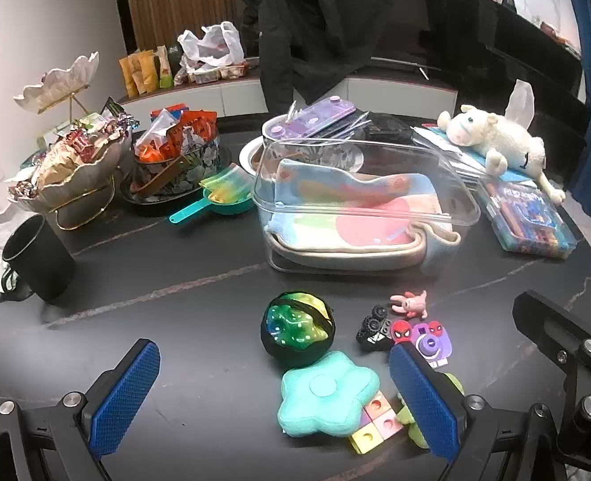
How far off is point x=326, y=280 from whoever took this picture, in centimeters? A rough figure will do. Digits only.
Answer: 30
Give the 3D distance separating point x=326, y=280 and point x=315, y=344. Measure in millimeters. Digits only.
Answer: 106
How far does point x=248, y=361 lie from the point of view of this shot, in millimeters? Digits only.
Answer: 231
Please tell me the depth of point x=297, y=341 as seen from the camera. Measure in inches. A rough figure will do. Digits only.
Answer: 8
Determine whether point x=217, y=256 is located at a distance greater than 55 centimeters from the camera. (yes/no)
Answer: No
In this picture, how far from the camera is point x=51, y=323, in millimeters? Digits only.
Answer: 242
